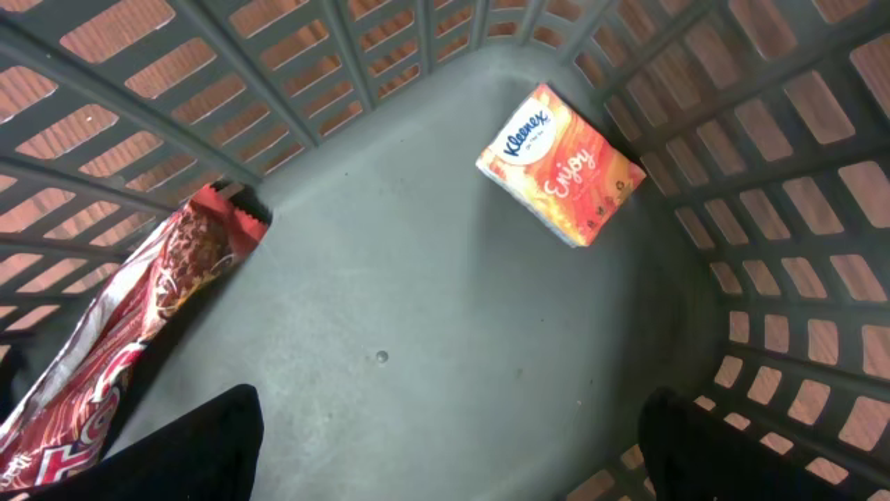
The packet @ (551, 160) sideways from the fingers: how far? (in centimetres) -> 5.3 cm to the right.
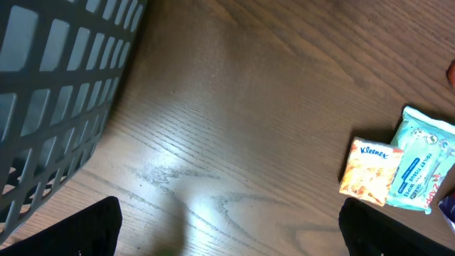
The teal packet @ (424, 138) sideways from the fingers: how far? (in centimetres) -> 23.7 cm to the right.
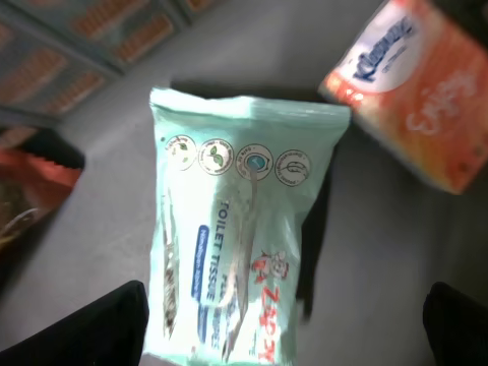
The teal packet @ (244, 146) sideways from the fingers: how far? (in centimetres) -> 1.5 cm to the left.
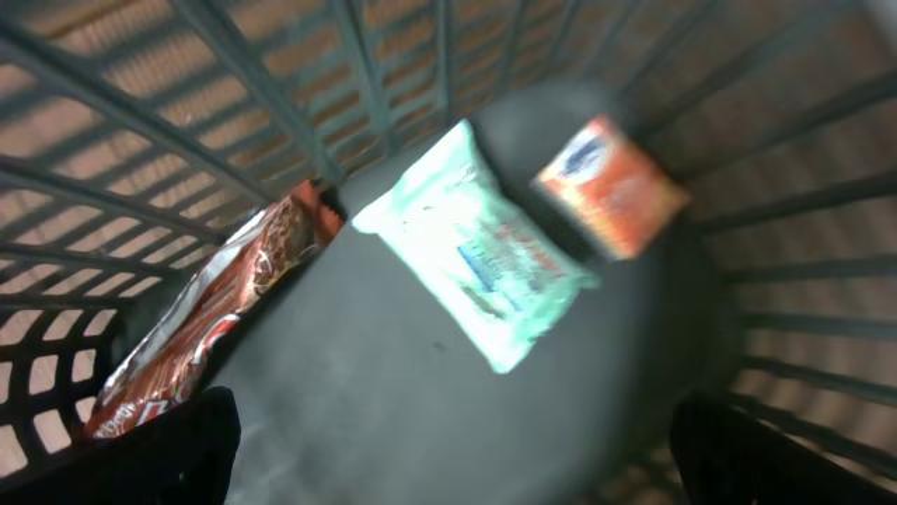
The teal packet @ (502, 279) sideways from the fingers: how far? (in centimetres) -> 2.8 cm to the right.
